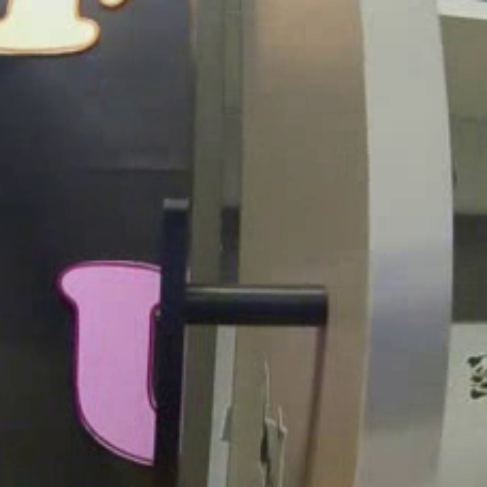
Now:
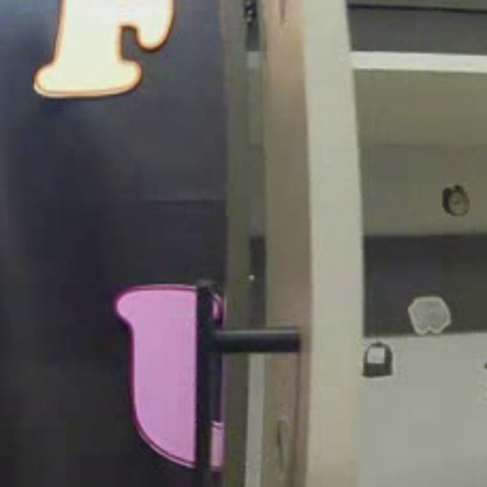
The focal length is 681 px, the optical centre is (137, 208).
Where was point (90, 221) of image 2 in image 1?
[37, 188]
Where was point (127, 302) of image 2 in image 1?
[73, 278]
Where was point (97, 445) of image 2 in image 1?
[36, 434]
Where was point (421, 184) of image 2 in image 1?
hidden
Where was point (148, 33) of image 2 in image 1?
out of view
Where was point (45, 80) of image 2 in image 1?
out of view
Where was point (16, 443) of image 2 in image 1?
out of view
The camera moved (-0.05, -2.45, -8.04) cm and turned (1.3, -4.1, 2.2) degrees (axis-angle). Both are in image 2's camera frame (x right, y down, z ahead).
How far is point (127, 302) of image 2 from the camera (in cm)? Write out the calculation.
Match in image 1: (73, 278)
Lens distortion: too large to triangulate
Estimated depth ≈ 96.0 cm
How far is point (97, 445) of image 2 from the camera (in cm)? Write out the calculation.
Match in image 1: (36, 434)
Lens distortion: too large to triangulate
Estimated depth ≈ 94.4 cm
